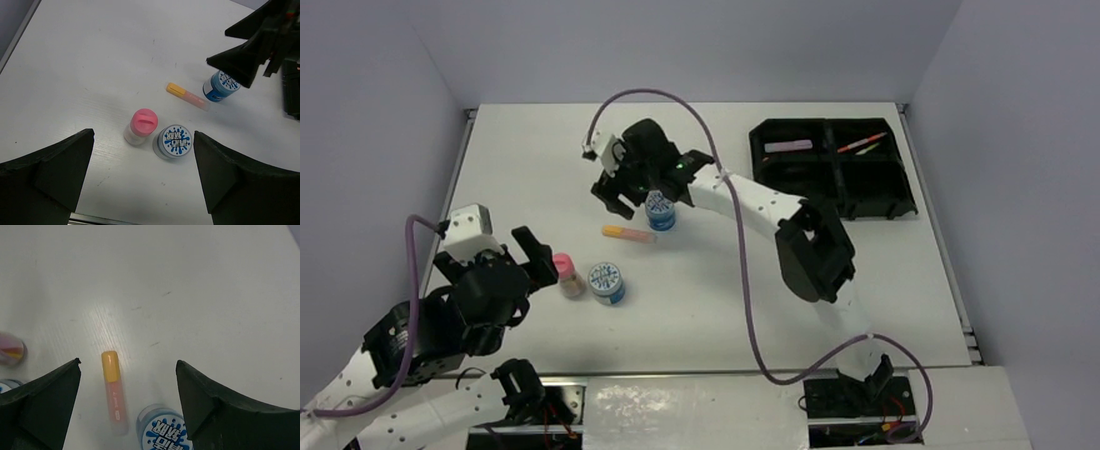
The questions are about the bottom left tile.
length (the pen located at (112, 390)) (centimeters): 12.1
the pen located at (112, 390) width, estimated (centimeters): 2.4
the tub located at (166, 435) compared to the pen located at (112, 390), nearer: tub
